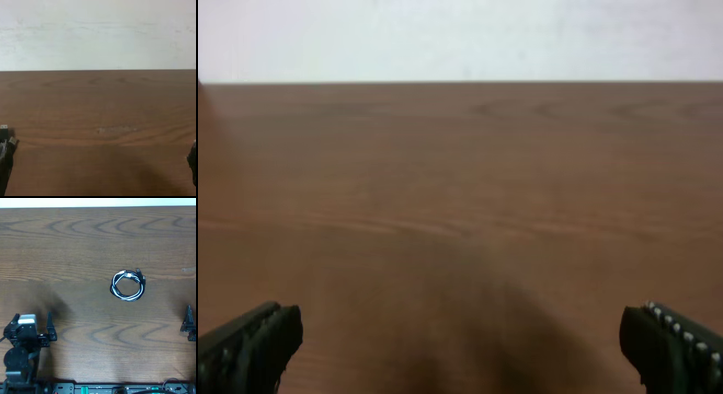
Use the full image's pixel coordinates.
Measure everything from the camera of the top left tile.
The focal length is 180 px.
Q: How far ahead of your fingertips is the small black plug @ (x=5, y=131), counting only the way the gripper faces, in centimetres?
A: Close to 19.5 centimetres.
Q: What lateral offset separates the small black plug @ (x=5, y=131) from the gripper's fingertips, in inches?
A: About 6.7 inches left.
